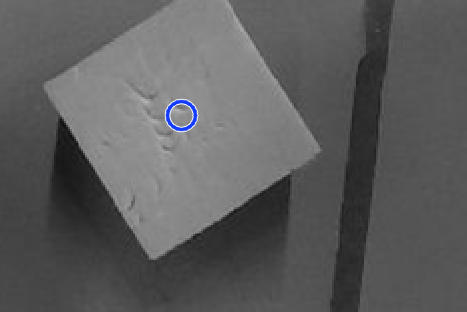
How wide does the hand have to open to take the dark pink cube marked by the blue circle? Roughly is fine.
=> 59 mm
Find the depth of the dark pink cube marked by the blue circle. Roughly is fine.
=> 283 mm
